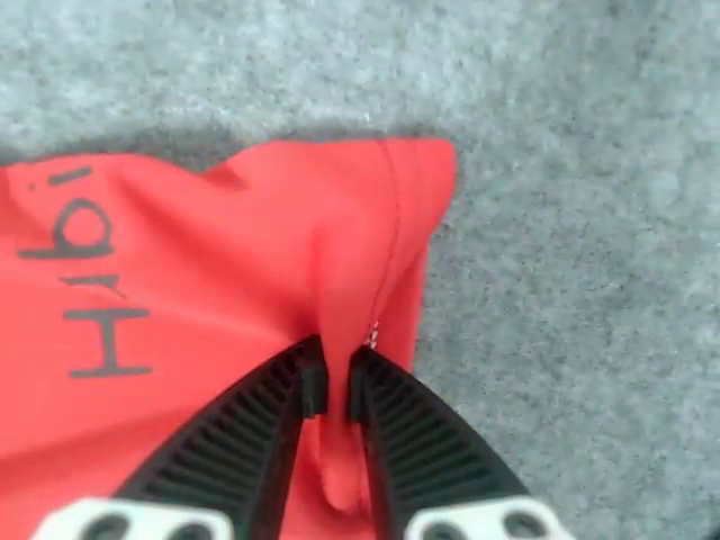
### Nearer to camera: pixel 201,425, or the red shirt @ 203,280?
pixel 201,425

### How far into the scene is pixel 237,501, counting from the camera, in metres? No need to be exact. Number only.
0.08

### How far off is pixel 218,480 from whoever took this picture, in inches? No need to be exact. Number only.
3

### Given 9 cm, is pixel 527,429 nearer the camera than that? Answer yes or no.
No

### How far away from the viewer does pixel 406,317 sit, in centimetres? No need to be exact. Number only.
12

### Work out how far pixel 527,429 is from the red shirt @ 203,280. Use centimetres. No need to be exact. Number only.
9

